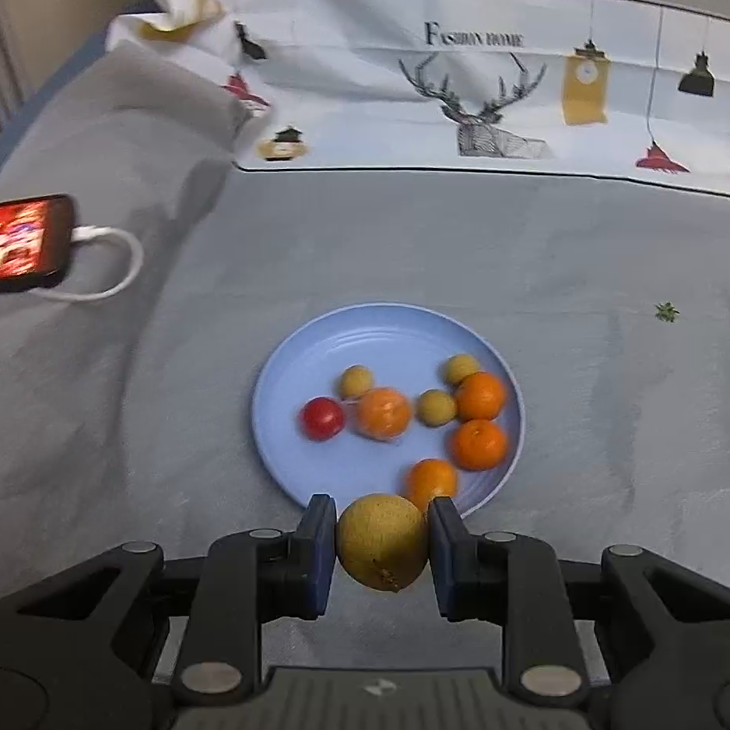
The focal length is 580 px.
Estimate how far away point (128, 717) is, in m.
0.05
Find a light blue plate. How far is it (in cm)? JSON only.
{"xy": [324, 348], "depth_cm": 46.5}
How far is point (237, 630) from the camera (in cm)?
7.0
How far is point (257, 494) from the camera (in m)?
0.39
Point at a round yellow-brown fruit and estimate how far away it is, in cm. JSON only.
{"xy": [382, 542], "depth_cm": 12.7}
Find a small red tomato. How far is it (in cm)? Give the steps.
Location: (322, 419)
Edges: (302, 431), (341, 405)
Span in the image = √((341 − 302)² + (431 − 405)²) = 47 px
Real span ≈ 3.4 cm
Depth = focal length × real span / span in the image = 580 × 3.4 / 47 = 42.0 cm
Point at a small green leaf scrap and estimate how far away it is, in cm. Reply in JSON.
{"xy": [666, 313], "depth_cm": 51.5}
